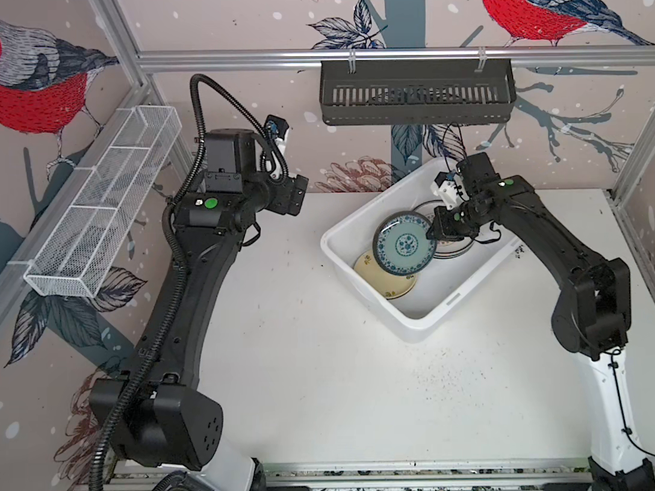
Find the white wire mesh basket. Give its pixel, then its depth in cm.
(82, 250), 72.5 cm
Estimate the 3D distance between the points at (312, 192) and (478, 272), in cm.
58.5
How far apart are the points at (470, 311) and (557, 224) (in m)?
0.38
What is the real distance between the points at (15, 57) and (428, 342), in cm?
88.2
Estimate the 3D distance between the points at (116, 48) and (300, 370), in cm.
76.9
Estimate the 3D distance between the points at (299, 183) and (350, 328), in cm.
39.7
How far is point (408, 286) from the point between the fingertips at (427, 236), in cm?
12.8
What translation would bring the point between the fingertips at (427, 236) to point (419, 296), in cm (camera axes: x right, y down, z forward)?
-1.4, 13.8, 3.4
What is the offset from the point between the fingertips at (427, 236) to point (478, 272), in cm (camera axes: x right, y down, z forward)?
9.9, 7.3, -8.2
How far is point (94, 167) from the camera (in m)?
0.79
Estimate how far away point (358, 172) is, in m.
1.23
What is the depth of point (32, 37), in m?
0.71
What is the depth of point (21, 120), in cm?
69.1
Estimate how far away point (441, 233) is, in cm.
86.5
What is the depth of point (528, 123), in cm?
110.8
